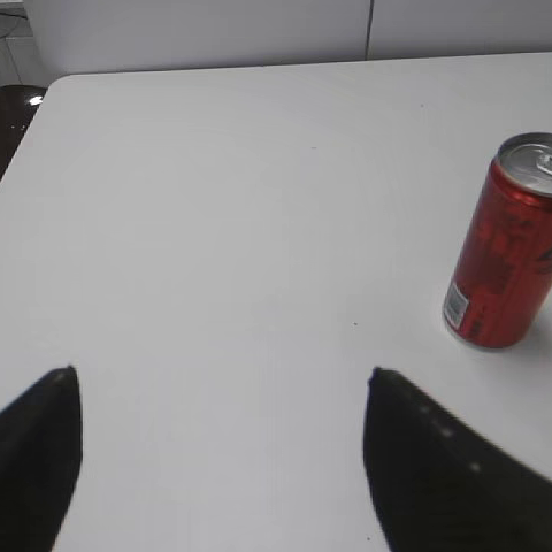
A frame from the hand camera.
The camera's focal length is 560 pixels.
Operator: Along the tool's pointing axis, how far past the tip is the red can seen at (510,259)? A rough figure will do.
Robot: 20 centimetres forward.
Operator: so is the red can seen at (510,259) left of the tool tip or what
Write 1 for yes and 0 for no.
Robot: 0
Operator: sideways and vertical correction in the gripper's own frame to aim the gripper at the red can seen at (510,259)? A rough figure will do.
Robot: 17 centimetres right; 4 centimetres down.
